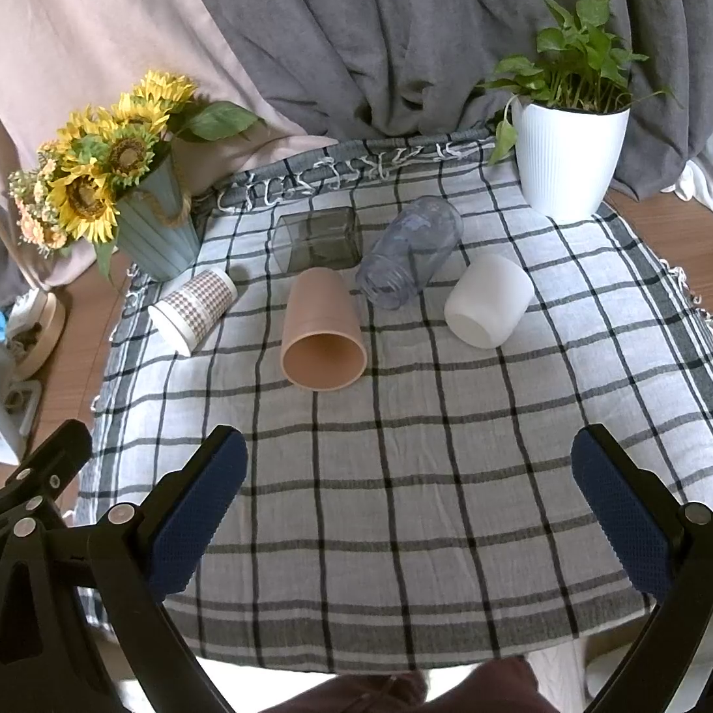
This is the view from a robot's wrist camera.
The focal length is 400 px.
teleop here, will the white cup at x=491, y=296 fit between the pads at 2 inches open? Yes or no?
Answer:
No.
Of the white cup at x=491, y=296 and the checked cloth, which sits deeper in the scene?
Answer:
white cup
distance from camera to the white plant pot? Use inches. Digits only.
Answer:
15.2
